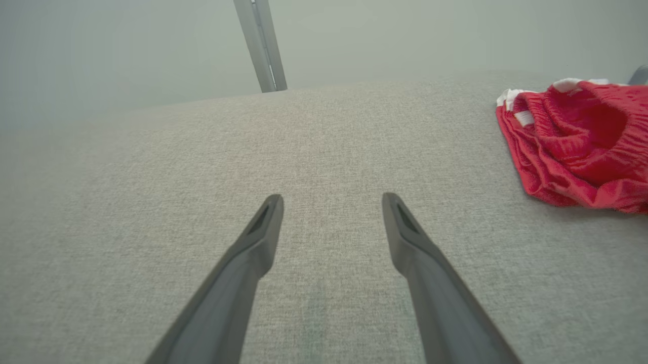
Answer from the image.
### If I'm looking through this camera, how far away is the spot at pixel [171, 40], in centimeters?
The camera is 59.9 centimeters from the spot at pixel [171, 40].

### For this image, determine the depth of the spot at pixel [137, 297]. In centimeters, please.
The spot at pixel [137, 297] sits about 15.0 centimeters away.

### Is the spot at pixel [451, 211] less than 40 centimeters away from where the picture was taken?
Yes.

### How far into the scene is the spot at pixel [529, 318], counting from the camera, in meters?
I'd say 0.121 meters.

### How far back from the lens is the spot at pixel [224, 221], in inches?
I'd estimate 7.2 inches.

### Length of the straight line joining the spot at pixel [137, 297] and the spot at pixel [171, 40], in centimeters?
Approximately 66.7 centimeters.

